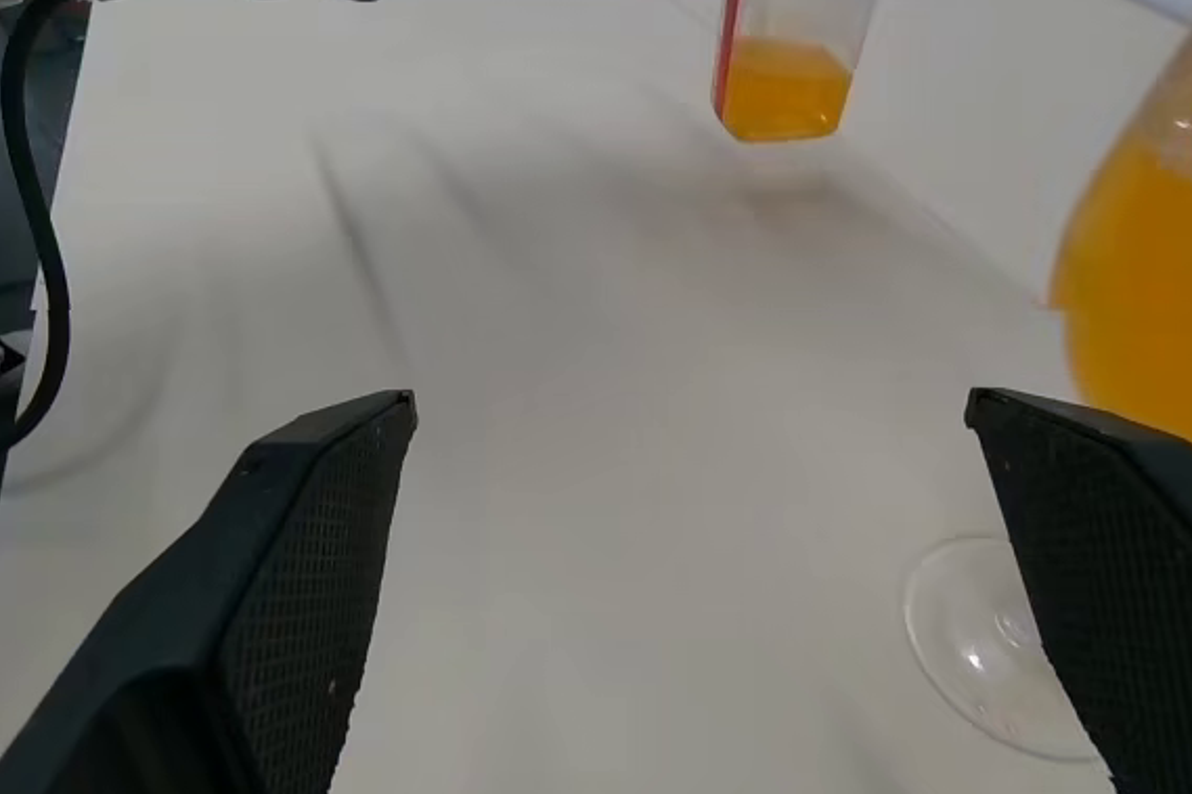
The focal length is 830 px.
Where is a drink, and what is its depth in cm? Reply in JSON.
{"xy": [784, 86], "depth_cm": 36.2}
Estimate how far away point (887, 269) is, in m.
0.36
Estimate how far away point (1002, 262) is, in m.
0.37
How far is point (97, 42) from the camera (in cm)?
47.3
